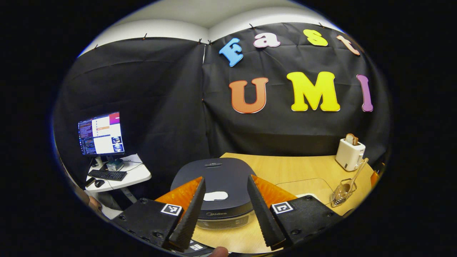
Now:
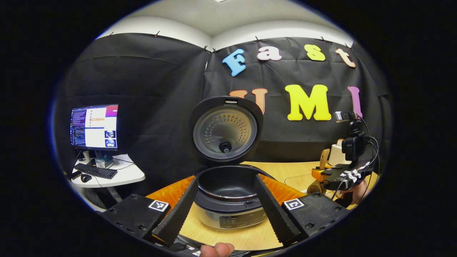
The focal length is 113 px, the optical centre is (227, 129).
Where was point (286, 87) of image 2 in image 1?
[288, 75]
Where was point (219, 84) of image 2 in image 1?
[218, 76]
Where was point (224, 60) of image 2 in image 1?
[220, 51]
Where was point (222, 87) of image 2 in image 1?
[221, 79]
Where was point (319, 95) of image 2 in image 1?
[325, 83]
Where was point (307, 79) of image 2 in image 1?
[311, 65]
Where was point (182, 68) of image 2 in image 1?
[178, 64]
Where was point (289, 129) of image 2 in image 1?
[294, 121]
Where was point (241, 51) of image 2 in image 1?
[236, 40]
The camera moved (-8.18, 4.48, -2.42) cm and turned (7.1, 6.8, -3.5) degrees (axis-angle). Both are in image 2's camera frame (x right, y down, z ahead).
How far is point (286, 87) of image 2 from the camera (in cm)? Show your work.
Match in image 1: (288, 75)
Lens distortion: too large to triangulate
Estimated depth: about 65.3 cm
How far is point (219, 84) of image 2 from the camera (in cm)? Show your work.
Match in image 1: (218, 76)
Lens distortion: too large to triangulate
Estimated depth: about 92.8 cm
